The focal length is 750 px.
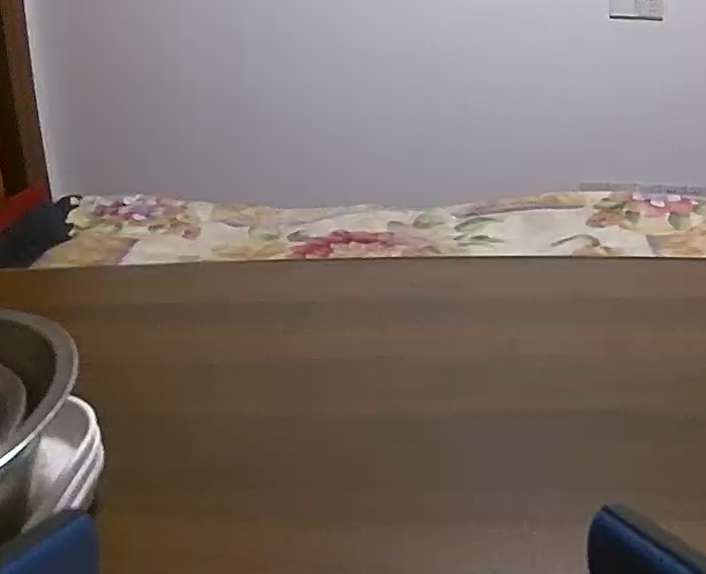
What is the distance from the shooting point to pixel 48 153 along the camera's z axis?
2.453 meters

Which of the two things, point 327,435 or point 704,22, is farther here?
point 704,22

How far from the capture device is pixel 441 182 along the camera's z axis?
2296mm

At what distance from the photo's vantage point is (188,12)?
86.82 inches

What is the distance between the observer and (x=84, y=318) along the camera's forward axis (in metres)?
0.485

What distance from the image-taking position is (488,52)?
2.129 meters

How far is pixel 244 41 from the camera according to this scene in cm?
222.0

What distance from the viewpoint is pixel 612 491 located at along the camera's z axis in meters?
0.284

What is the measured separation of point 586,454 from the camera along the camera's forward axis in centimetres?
31.0

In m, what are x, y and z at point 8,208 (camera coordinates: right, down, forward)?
(-0.685, -0.166, 1.374)

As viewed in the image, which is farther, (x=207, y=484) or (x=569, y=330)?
(x=569, y=330)

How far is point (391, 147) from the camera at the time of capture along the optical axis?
228.0cm

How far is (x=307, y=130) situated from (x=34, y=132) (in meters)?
0.930

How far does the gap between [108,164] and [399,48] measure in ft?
3.454

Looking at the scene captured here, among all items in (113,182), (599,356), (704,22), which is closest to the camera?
(599,356)

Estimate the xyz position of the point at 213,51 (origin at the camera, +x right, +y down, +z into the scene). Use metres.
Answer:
(-0.436, -0.744, 2.245)

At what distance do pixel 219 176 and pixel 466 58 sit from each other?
2.864ft

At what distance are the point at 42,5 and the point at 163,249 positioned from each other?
1.417 meters

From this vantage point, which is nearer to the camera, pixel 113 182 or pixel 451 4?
pixel 451 4

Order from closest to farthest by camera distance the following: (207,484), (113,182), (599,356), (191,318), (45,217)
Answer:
1. (207,484)
2. (599,356)
3. (191,318)
4. (45,217)
5. (113,182)

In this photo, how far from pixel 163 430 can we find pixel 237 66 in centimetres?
206.5

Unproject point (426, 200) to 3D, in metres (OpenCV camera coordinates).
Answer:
(0.228, -0.273, 2.324)

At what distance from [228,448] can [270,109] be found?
2063mm
